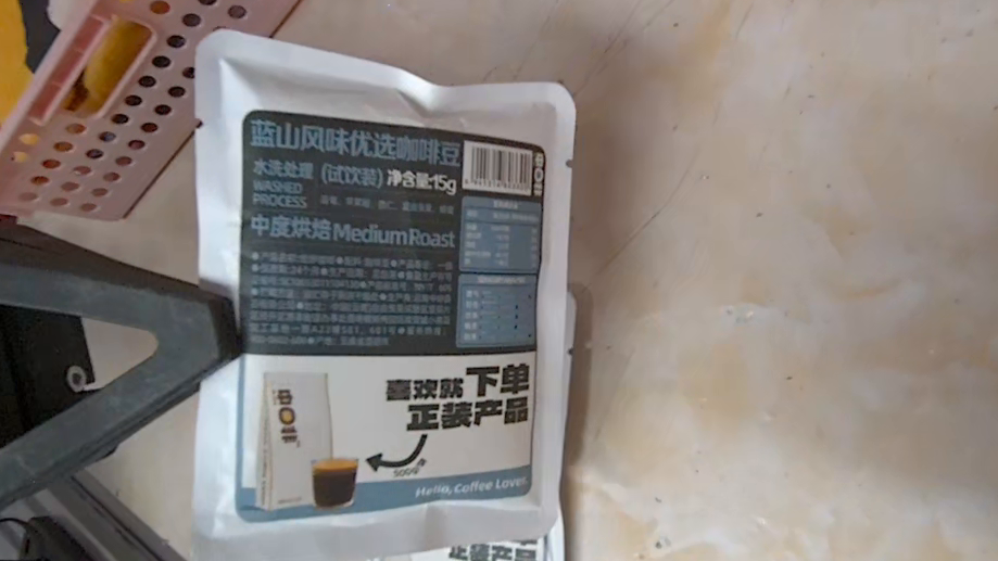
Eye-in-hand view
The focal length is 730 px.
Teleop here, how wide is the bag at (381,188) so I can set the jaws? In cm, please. Something like 9.1 cm.
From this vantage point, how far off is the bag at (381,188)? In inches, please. 7.4 in from the camera.
